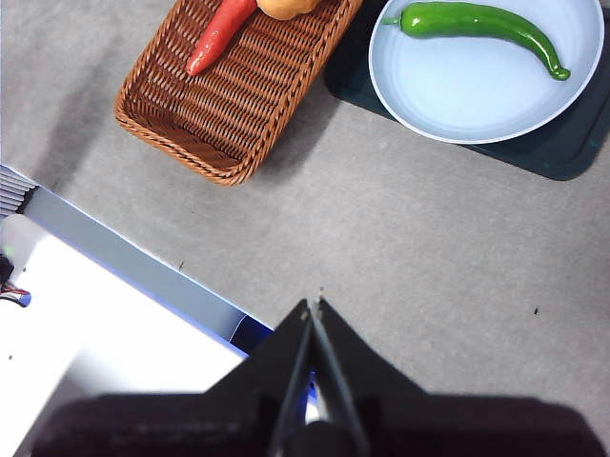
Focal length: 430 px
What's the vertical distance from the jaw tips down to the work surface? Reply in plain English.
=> To bring its tips level with the work surface, the hand must descend 0.277 m.
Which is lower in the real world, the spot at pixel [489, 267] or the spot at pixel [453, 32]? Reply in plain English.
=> The one that's lower is the spot at pixel [489, 267].
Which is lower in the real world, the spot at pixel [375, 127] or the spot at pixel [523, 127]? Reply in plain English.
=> The one that's lower is the spot at pixel [375, 127].
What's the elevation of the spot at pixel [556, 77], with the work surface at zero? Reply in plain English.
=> Measured up from the work surface, the spot at pixel [556, 77] is at 0.021 m.
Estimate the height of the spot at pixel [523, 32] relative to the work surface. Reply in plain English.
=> Measured up from the work surface, the spot at pixel [523, 32] is at 0.033 m.
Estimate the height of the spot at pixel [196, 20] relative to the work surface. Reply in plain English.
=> Relative to the work surface, the height of the spot at pixel [196, 20] is 0.045 m.
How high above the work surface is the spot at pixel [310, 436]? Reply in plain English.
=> Relative to the work surface, the height of the spot at pixel [310, 436] is 0.331 m.
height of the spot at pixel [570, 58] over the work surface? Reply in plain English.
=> Relative to the work surface, the height of the spot at pixel [570, 58] is 0.020 m.
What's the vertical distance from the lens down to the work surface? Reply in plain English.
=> The camera is 0.399 m above the work surface.
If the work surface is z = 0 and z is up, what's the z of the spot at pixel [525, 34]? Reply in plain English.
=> The spot at pixel [525, 34] is 0.032 m above the work surface.
